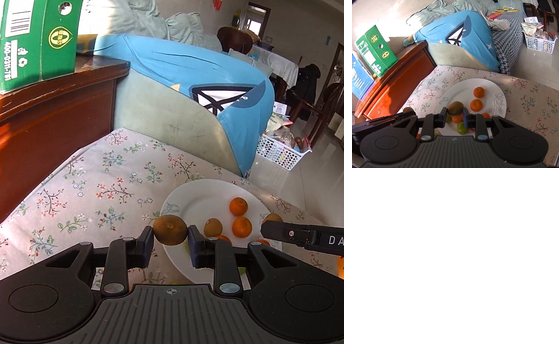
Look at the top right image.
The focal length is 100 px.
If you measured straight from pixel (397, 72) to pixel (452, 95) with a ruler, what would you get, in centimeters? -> Approx. 26.7cm.
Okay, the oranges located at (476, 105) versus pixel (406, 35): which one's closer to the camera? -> The oranges located at (476, 105).
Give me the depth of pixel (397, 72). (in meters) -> Approx. 0.371m.
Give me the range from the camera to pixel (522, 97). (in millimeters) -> Approx. 210mm.
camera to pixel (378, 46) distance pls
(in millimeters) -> Approx. 262mm.
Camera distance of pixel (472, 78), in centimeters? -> Approx. 33.3cm.
